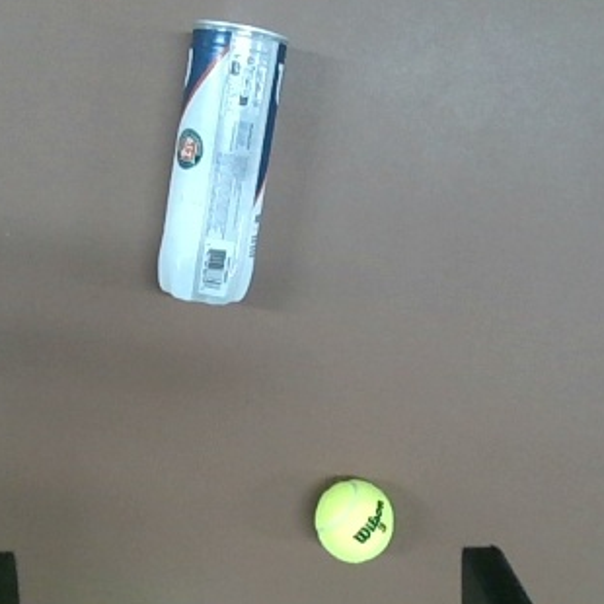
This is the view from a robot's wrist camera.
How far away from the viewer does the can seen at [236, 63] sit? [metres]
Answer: 0.548 m
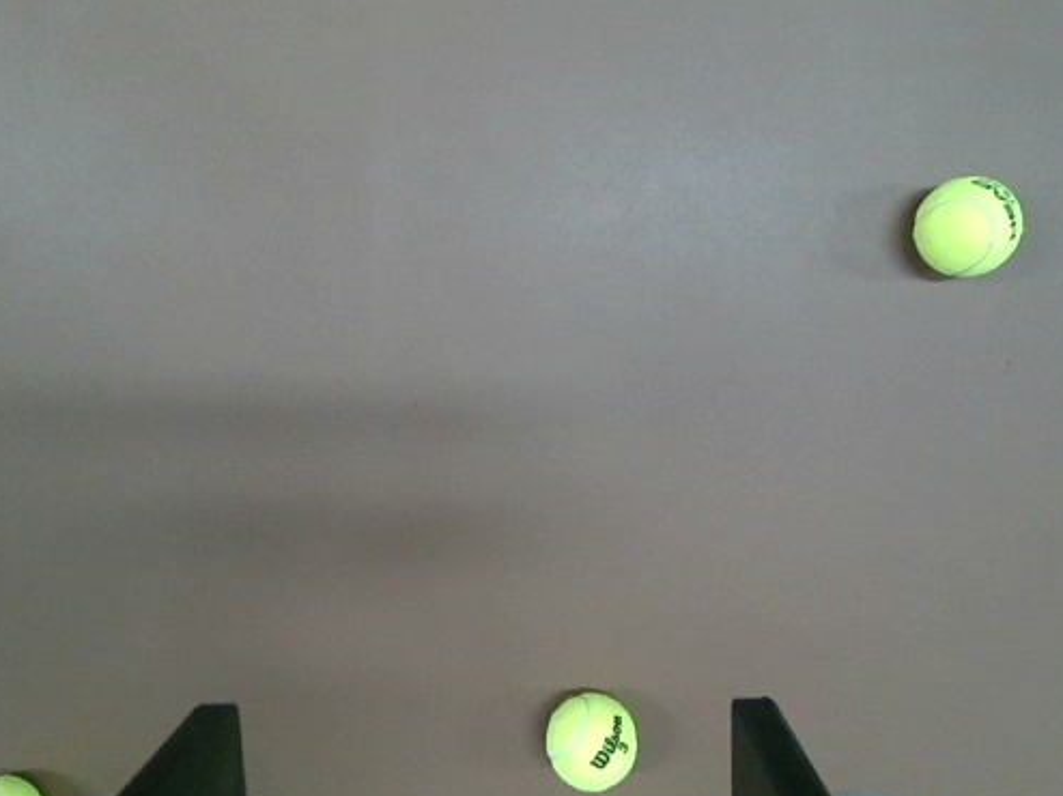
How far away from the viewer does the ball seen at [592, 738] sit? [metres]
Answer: 0.600 m
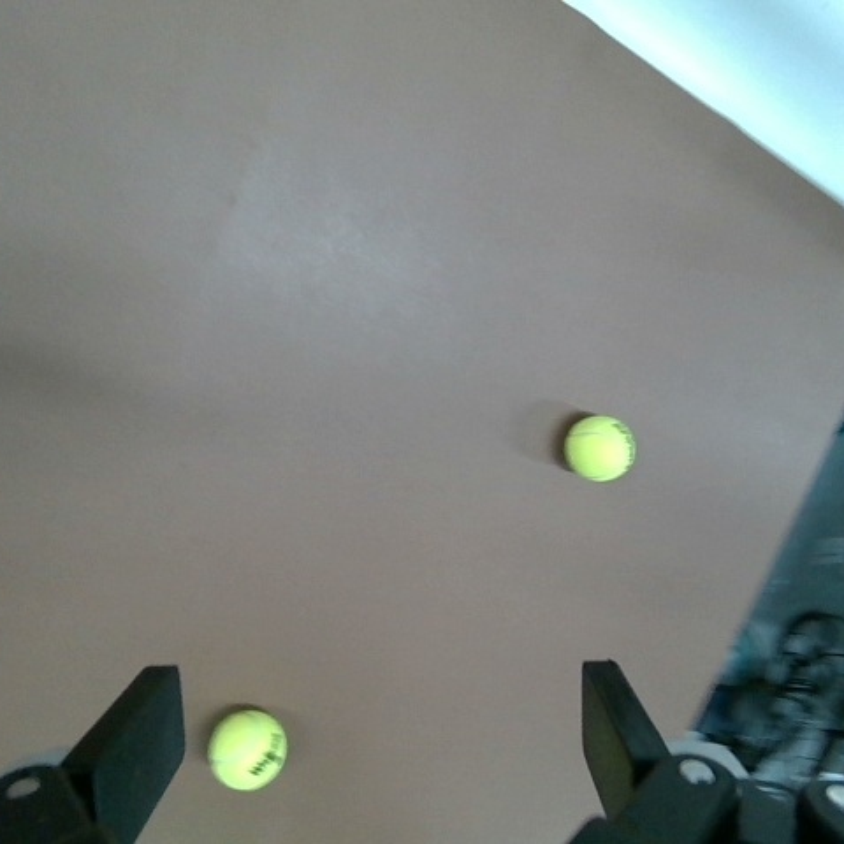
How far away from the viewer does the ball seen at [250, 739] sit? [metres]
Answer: 0.630 m
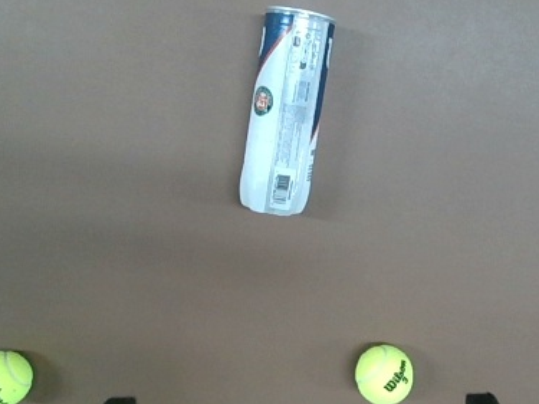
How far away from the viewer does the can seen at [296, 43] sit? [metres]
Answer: 0.550 m
